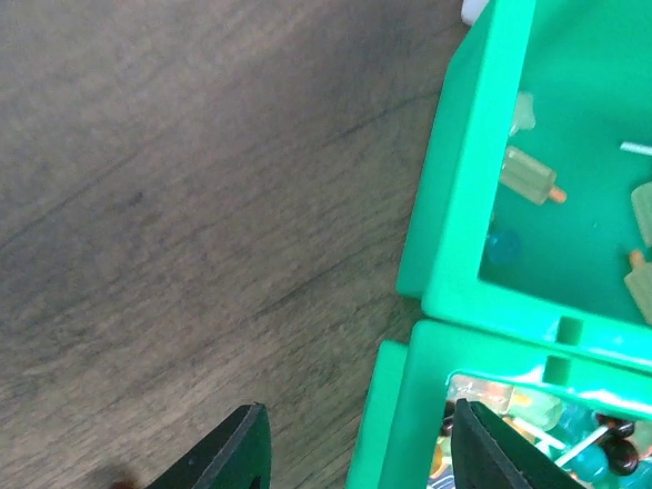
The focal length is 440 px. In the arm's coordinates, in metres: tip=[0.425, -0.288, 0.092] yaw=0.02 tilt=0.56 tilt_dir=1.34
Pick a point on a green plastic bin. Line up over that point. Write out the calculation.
Green plastic bin: at (615, 72)
Spot straight below the gripper: (332, 380)
Offset right in the image: about 0.111 m
Offset up in the image: about 0.120 m
Image right, in the arm's axes = (cos(yaw), sin(yaw)) = (cos(0.02), sin(0.02)) = (1.000, 0.020)
Image up, in the arm's axes = (-sin(yaw), cos(yaw)) = (-0.020, 1.000)
Move = offset right * image right + offset up * image up = 0.111 * (1.000, 0.020) + 0.120 * (-0.020, 1.000) = (0.109, 0.122) m
Goal = tip + move = (0.425, -0.288) + (0.109, 0.122) = (0.534, -0.166) m
Distance to move = sqrt(0.109^2 + 0.122^2) = 0.164 m
Lined up already (within 0.02 m)? 0.164 >= 0.02, so no
